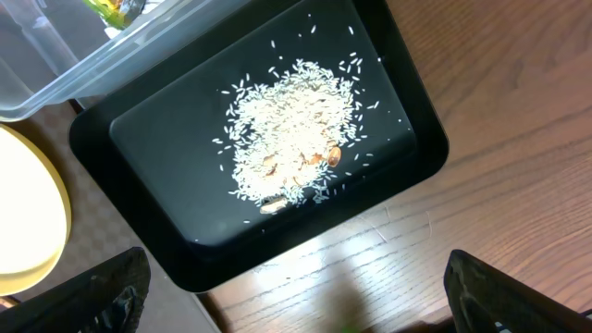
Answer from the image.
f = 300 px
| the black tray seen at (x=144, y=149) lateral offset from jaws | 0.141 meters left |
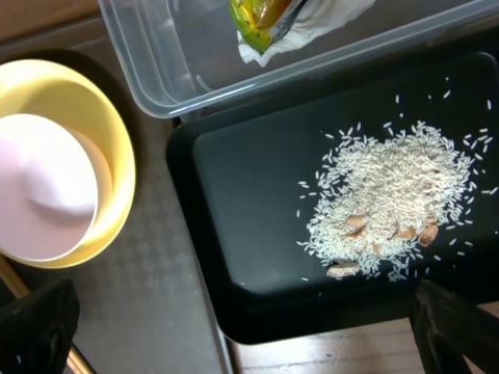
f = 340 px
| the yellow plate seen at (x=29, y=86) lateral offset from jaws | 0.194 meters left |
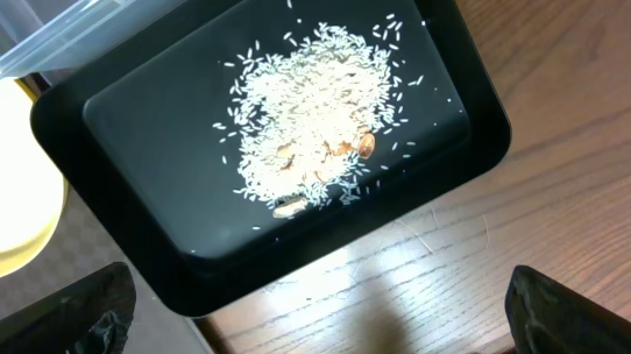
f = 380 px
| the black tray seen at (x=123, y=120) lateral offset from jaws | 0.142 meters left |
